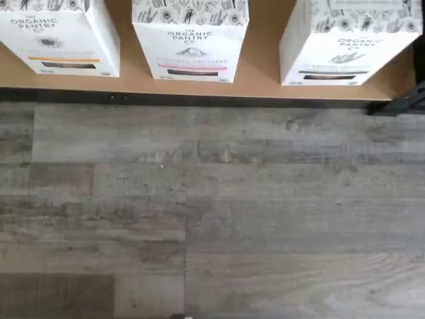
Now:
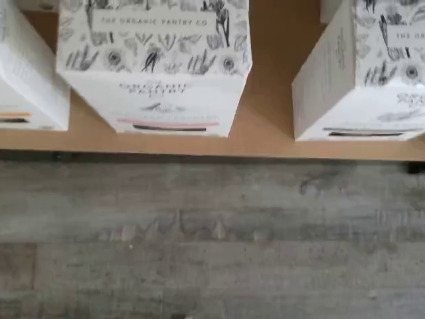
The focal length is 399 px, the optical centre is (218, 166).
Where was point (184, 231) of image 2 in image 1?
[200, 156]
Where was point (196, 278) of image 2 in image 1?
[210, 189]
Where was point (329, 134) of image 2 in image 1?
[304, 78]
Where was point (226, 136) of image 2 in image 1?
[231, 82]
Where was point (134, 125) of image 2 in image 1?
[168, 70]
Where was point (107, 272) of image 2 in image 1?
[145, 184]
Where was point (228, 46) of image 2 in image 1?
[234, 8]
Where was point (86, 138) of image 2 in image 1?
[132, 83]
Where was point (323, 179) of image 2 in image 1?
[303, 119]
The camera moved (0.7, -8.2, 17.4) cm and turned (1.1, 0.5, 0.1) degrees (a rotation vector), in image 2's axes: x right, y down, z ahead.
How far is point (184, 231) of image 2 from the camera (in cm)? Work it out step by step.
In image 1: (200, 156)
Lens distortion: small
Without the rotation = (200, 156) rotated by (-1.1, -0.5, -0.1) degrees = (197, 164)
Shift in y = 164 − 231 = -67 px
Pixels from centre = 164 − 166 = -2 px
Depth = (focal length × move down − pixels from centre × move ahead) / shift = (399 × (-8.2) − (-2) × 17.4) / (-67) = (-3271.8 − (-34.8)) / (-67) = -3237 / (-67) = 48.3 cm
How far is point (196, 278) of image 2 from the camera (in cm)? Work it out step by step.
In image 1: (210, 189)
Lens distortion: small
Without the rotation = (210, 189) rotated by (-1.1, -0.5, -0.1) degrees = (207, 197)
Shift in y = 197 − 278 = -81 px
Pixels from centre = 197 − 166 = 31 px
Depth = (focal length × move down − pixels from centre × move ahead) / shift = (399 × (-8.2) − 31 × 17.4) / (-81) = (-3271.8 − 539.4) / (-81) = -3811.2 / (-81) = 47.1 cm
